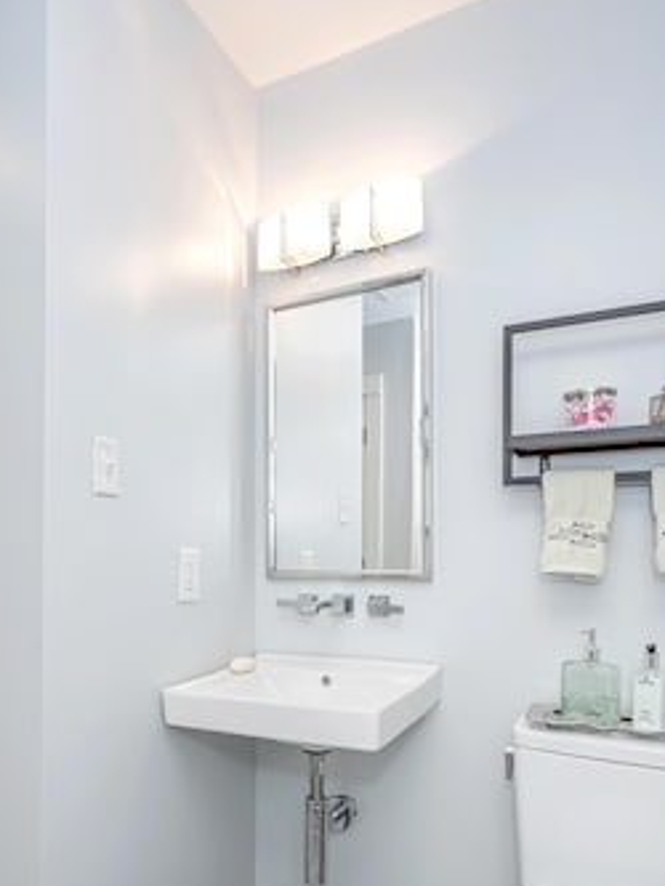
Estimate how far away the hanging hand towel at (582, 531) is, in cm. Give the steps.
Edges: (579, 467), (576, 579)
Physical size ~ 24.5 cm
Size in pixels = sqrt((579 - 576)**2 + (579 - 467)**2) = 112 px
Focal length ~ 720 px
Depth = focal length * physical size / size in pixels = 720 * 24.5 / 112 = 157.5 cm
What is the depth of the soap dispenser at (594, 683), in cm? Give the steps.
Edges: (590, 628), (590, 725)
Physical size ~ 21.0 cm
Size in pixels = 725 - 628 = 97 px
Depth = focal length * physical size / size in pixels = 720 * 21.0 / 97 = 155.9 cm
